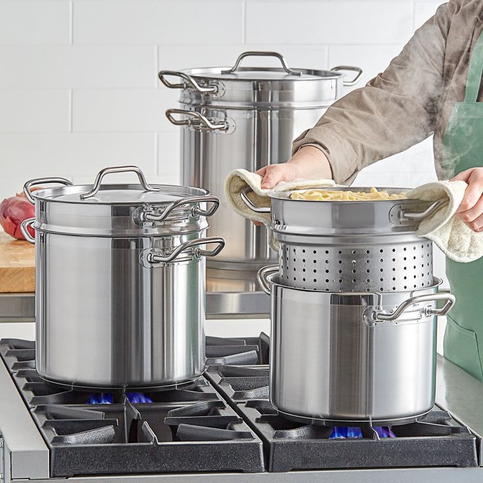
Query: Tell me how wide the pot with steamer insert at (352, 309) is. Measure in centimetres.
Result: 27.9 cm
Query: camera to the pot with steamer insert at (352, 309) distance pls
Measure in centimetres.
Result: 207.0 cm
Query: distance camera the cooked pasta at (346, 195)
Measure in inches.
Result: 85.3 in
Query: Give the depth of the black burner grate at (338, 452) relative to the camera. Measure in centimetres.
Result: 208.4 cm
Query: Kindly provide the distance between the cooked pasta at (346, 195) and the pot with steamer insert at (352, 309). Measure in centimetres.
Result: 20.2 cm
